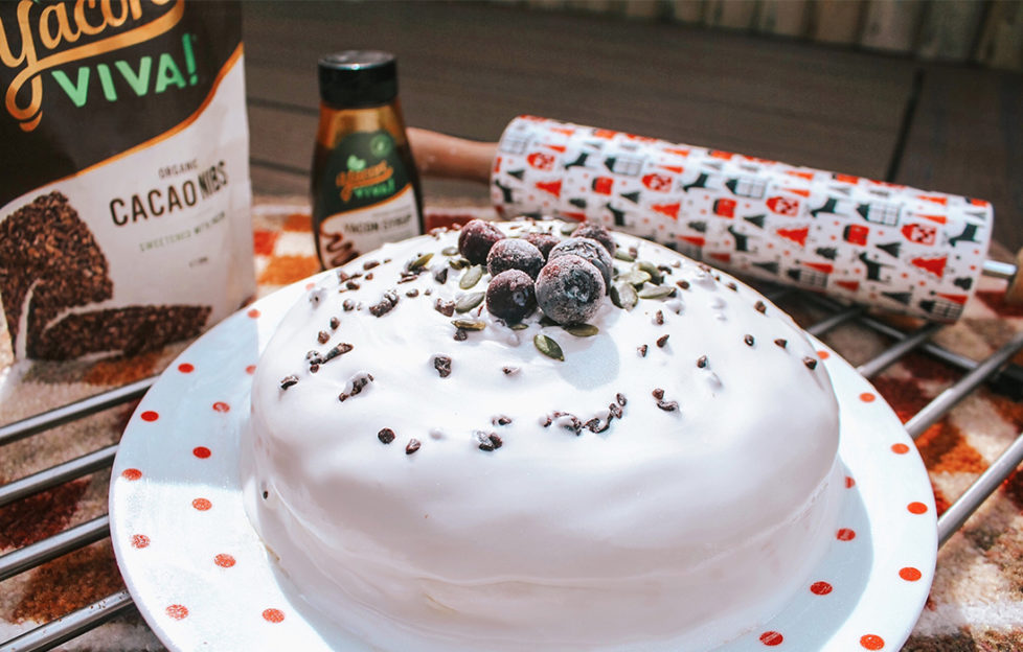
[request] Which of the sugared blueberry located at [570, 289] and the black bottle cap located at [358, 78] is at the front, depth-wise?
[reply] The sugared blueberry.
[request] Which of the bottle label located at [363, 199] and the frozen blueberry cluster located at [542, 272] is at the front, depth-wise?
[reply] The frozen blueberry cluster.
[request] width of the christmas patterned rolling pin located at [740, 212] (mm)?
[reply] About 53 mm.
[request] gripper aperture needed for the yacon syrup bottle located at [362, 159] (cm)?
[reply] About 4.4 cm.
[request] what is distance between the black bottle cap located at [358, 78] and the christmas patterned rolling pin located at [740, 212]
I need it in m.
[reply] About 0.188 m.
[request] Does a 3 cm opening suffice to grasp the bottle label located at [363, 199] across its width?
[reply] No.
